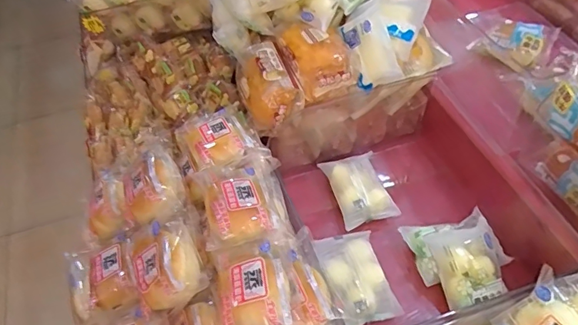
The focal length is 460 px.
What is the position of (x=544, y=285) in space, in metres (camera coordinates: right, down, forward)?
(0.253, 0.122, 0.475)

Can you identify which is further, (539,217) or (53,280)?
(53,280)

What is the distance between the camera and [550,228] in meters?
0.652

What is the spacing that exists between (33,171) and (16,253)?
1.440 feet

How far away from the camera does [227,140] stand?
602mm

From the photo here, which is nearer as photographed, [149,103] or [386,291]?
[386,291]

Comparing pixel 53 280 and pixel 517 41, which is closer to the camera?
pixel 517 41

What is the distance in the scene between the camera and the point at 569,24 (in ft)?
2.845

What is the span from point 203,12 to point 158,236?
19.36 inches

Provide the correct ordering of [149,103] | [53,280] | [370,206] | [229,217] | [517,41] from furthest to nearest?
[53,280], [149,103], [517,41], [370,206], [229,217]

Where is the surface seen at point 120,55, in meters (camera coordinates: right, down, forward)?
(-0.374, -0.238, 0.994)

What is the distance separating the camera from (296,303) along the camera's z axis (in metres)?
0.515

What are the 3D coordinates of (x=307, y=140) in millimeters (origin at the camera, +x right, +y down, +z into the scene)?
(30, -36, 752)

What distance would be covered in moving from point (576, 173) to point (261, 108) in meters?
0.413

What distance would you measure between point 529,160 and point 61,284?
63.15 inches

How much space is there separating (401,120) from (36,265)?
149.6cm

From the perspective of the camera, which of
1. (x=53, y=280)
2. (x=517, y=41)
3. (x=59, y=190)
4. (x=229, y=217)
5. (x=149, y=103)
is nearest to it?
(x=229, y=217)

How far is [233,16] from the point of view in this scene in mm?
752

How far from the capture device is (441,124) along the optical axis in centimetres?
80.1

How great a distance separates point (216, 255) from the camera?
503 mm

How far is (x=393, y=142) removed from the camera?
0.830 meters

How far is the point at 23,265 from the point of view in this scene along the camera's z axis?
5.473 feet

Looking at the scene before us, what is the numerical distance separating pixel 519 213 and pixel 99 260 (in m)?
0.580
